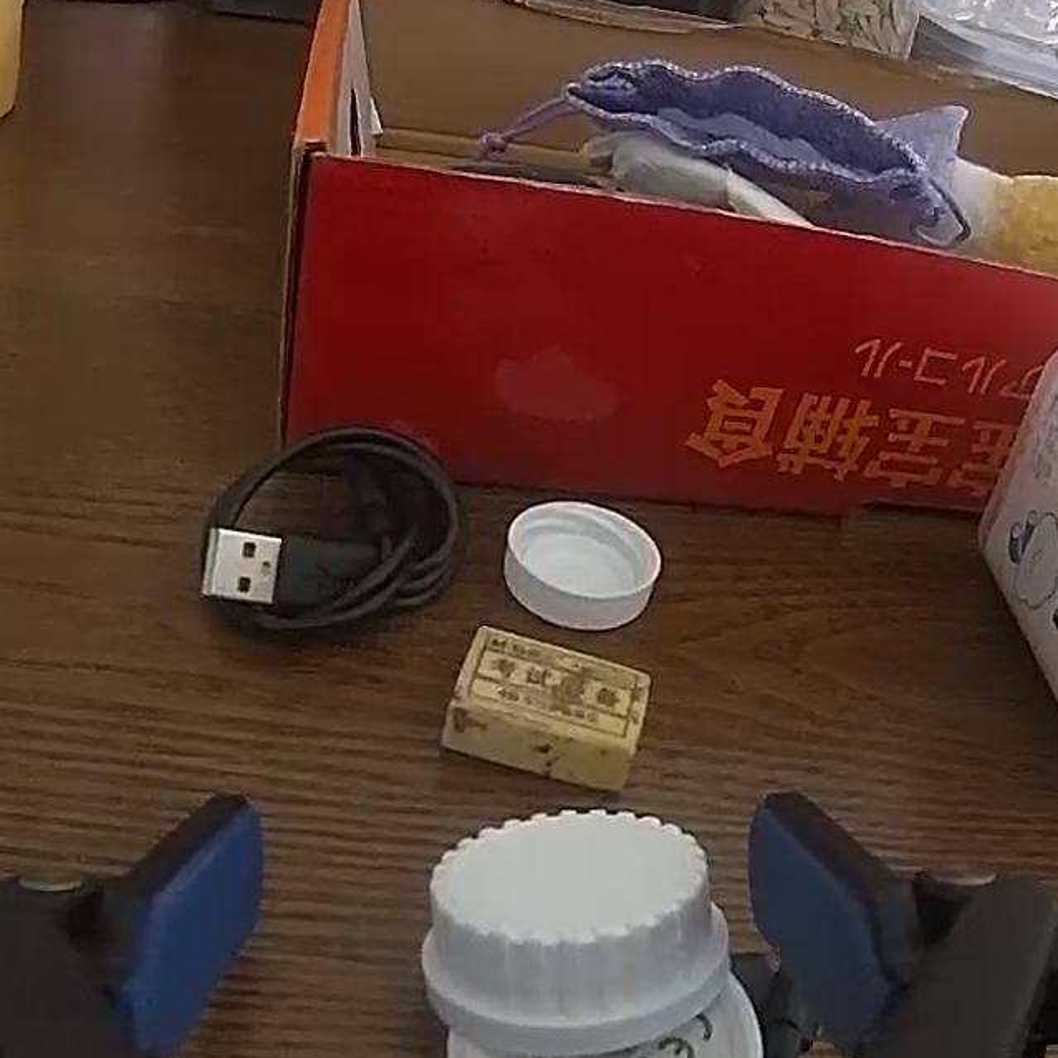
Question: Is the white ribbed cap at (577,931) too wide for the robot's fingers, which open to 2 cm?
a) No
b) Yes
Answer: b

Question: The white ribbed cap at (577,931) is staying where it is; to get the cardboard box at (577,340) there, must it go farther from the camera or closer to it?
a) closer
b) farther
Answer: a

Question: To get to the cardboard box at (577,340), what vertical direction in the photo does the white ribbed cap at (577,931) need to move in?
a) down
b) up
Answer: b

